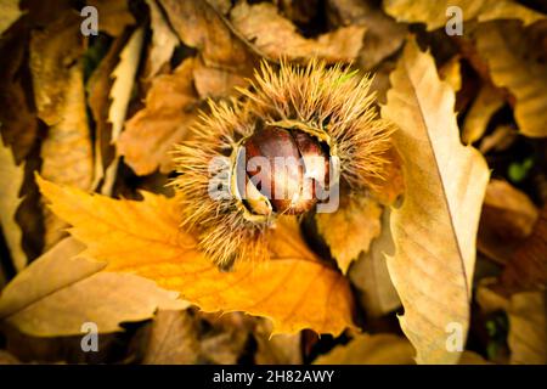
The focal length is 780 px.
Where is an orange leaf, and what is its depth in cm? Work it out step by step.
Location: (195, 274)
Opposite edges: (41, 191), (350, 315)
Size in the image = sqrt((350 - 41)**2 + (315 - 191)**2) = 333 px
Physical size ~ 11.3 cm
Depth = focal length * physical size / size in the image = 780 * 11.3 / 333 = 26.5 cm
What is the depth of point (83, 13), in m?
0.281
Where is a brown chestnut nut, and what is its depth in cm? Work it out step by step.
Location: (286, 168)
Opposite edges: (261, 129), (310, 208)
Size in the image = sqrt((310 - 261)**2 + (208 - 129)**2) = 93 px
Physical size ~ 3.1 cm
Depth = focal length * physical size / size in the image = 780 * 3.1 / 93 = 26.0 cm
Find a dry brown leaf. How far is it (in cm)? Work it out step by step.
Location: (433, 207)
Opposite edges: (413, 41), (440, 362)
Size in the image = sqrt((440 - 413)**2 + (362 - 41)**2) = 322 px
Physical size ~ 10.4 cm
Depth = focal length * physical size / size in the image = 780 * 10.4 / 322 = 25.2 cm
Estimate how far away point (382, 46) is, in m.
0.283
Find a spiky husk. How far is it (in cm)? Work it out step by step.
Location: (275, 105)
Opposite edges: (182, 216), (370, 78)
Size in the image = sqrt((370 - 182)**2 + (216 - 78)**2) = 233 px
Physical size ~ 8.0 cm
Depth = focal length * physical size / size in the image = 780 * 8.0 / 233 = 26.8 cm
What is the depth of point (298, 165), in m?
0.256
